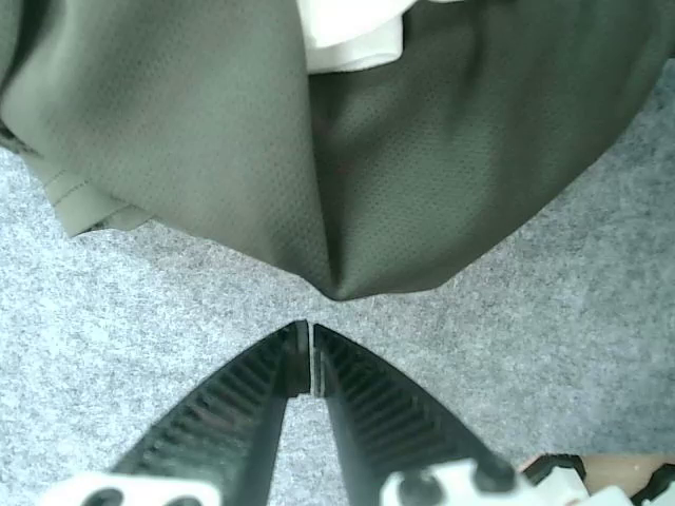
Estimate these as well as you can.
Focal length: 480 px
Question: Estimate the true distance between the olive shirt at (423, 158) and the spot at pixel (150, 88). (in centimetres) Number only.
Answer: 6.3

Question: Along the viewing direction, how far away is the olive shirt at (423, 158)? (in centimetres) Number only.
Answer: 11.7

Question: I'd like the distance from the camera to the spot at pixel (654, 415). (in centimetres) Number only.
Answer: 21.2

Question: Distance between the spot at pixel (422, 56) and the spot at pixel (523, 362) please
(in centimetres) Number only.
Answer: 14.3

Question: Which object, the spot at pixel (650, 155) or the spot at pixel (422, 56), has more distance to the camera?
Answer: spot at pixel (650, 155)

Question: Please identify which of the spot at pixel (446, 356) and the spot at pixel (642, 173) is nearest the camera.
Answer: spot at pixel (642, 173)

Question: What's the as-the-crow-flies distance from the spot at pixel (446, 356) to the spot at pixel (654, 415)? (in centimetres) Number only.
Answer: 9.7

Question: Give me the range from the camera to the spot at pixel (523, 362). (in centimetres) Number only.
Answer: 20.5

